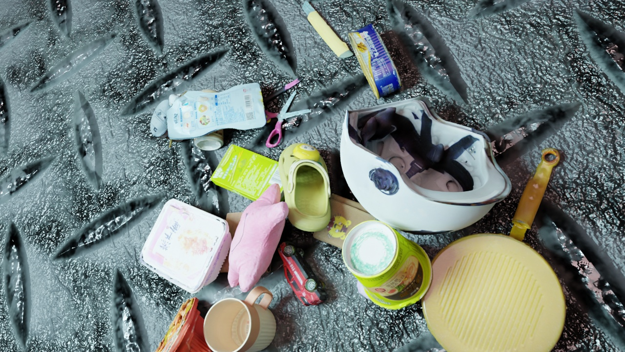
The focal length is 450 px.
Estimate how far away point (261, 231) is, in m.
0.72
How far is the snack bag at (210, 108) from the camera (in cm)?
88.2
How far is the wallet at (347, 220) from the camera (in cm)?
76.8
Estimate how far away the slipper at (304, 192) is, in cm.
76.6
